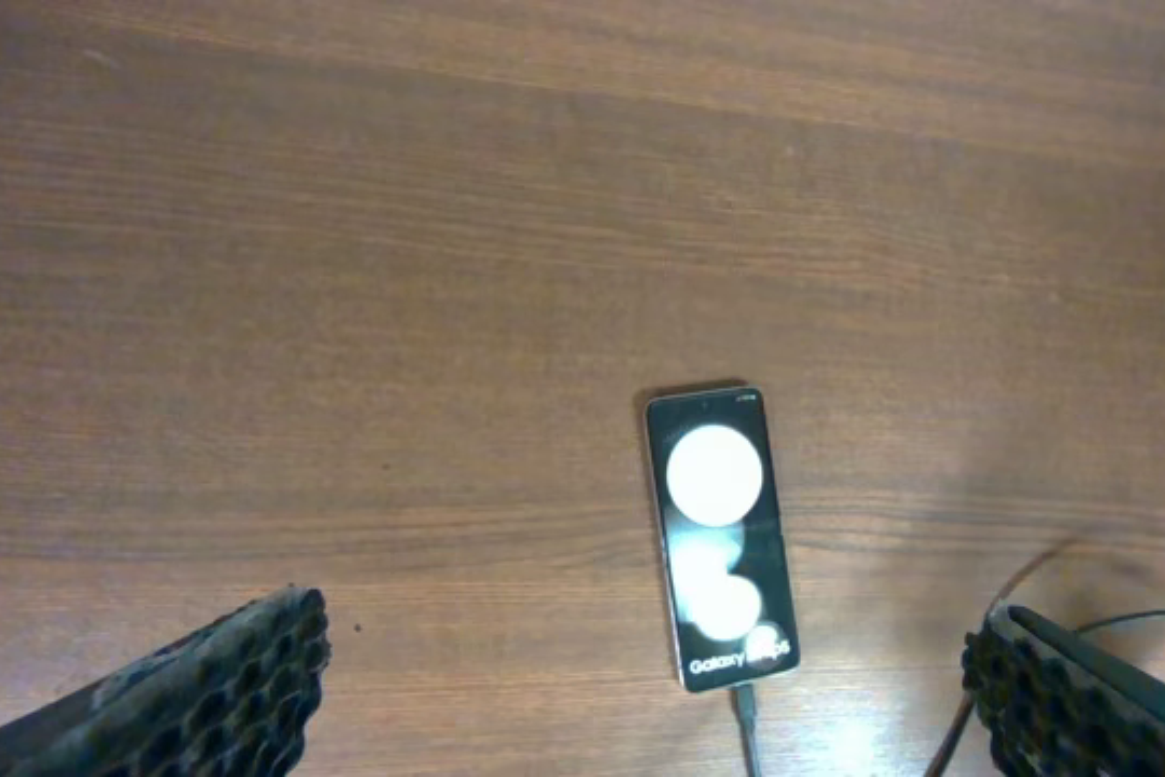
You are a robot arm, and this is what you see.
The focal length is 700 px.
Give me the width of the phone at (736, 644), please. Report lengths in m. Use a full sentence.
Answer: The width across the phone at (736, 644) works out to 0.068 m.
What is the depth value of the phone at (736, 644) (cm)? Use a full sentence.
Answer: In this image, the depth of the phone at (736, 644) is roughly 39.5 cm.
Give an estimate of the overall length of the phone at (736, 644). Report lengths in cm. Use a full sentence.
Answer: The physical length of the phone at (736, 644) comes to roughly 16.7 cm.
